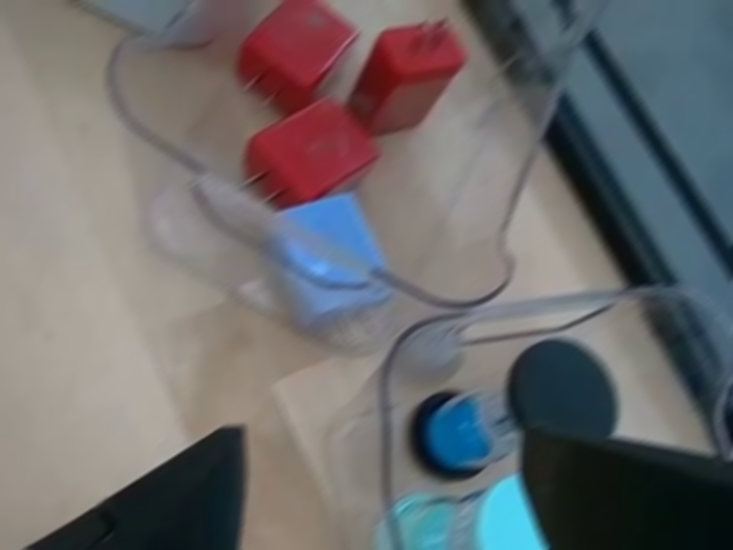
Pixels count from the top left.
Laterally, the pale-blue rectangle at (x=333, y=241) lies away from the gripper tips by 0.010 meters left.
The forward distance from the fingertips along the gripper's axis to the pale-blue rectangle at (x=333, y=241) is 0.216 meters.
